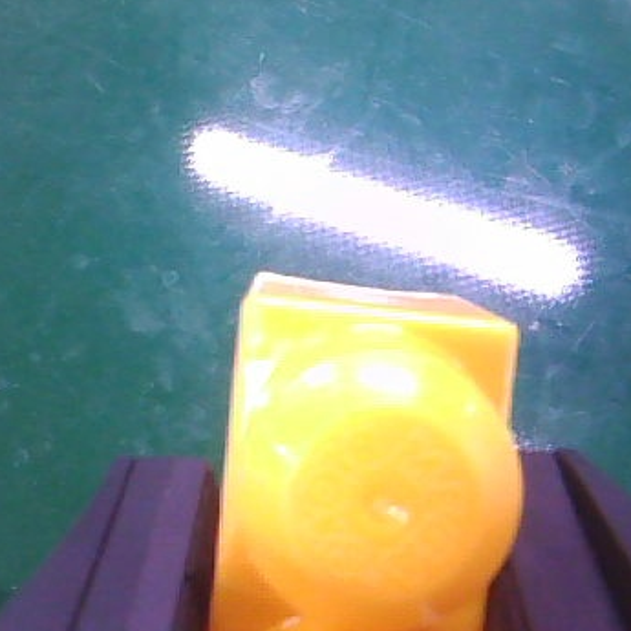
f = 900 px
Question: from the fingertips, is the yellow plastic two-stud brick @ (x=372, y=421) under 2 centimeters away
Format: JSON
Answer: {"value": false}

